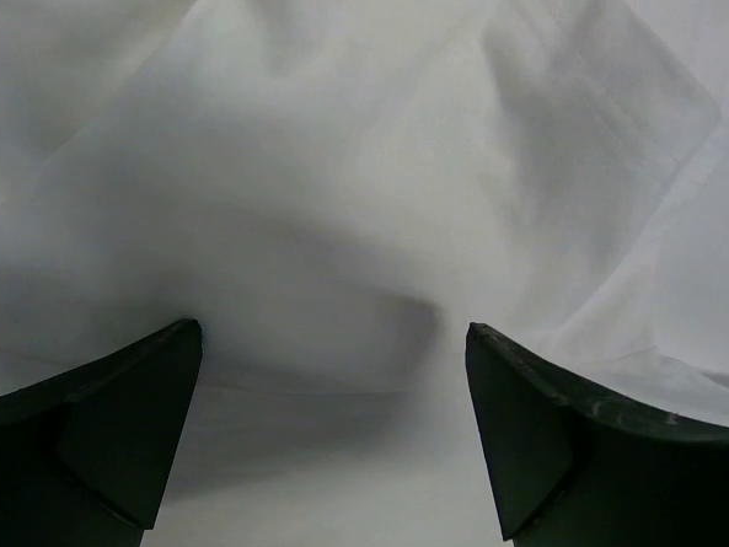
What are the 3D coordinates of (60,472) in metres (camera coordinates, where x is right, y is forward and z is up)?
(-0.052, 0.079, -0.034)

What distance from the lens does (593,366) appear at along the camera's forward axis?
19.6cm

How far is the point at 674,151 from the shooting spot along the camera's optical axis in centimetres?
17.5

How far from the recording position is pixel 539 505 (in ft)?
0.301

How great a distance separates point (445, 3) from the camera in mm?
137

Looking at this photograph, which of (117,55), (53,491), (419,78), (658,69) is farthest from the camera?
(658,69)

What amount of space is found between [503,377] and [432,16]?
0.101 m

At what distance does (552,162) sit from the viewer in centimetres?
16.2

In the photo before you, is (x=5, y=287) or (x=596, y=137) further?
(x=596, y=137)

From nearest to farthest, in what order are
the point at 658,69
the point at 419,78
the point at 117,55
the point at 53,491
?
the point at 53,491, the point at 117,55, the point at 419,78, the point at 658,69

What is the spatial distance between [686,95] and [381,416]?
15.4 cm

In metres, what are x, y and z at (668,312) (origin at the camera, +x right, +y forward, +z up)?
(0.123, 0.198, -0.016)

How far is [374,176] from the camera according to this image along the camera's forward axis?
14.7 centimetres

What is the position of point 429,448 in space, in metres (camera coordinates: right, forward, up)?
(0.025, 0.185, -0.067)

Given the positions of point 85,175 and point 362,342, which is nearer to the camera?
point 85,175

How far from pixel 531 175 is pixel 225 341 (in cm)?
11.3

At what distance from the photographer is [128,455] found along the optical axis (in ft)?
0.338

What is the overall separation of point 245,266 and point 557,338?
0.120 meters

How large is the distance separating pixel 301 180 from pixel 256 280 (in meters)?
0.033

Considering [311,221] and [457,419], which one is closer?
[311,221]

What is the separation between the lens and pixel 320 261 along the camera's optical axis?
0.493ft

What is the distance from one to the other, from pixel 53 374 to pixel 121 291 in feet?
0.107

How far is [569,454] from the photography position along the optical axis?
7.9cm
